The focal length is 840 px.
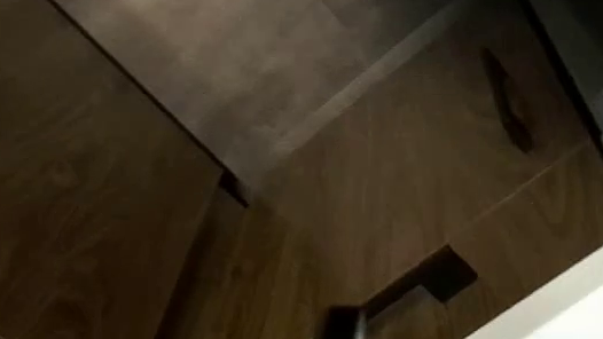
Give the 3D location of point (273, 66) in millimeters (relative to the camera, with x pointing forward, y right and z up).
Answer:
(1329, -39, 155)

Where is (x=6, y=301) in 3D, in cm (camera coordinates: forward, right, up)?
(79.0, -25.9, -12.0)

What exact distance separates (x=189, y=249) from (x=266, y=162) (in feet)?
1.046

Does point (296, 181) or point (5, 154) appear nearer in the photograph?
point (5, 154)

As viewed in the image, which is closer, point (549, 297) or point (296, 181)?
point (549, 297)

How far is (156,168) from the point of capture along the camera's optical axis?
114.9 cm

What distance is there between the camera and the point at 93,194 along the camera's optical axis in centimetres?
100.8

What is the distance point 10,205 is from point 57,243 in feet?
0.186

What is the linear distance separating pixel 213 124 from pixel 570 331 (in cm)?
95.3

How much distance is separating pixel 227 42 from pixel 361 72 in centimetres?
20.5

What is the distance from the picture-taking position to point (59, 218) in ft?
3.044

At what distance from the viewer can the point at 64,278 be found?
871mm

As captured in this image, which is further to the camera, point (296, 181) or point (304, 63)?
point (304, 63)

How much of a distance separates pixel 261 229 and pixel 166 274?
5.87 inches

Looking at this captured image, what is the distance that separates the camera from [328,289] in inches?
31.11

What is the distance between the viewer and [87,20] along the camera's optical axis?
1.329 meters

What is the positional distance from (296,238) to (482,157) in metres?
0.285

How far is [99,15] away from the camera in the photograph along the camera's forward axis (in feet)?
4.340

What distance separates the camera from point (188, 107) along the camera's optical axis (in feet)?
4.491

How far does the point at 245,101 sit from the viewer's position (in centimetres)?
135.6

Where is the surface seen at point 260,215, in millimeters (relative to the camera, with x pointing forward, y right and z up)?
(1154, -53, -64)

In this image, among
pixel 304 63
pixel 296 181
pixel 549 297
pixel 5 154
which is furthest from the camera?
pixel 304 63

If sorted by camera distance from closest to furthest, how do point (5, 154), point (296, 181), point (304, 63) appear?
point (5, 154), point (296, 181), point (304, 63)
